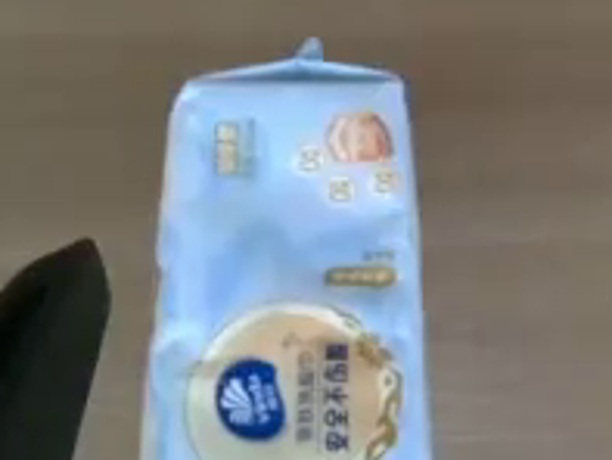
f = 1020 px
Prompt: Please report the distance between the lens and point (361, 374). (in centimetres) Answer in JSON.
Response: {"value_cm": 30.5}

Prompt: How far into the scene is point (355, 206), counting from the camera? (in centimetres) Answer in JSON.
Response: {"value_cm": 33.5}

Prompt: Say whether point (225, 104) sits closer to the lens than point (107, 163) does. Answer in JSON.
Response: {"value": true}

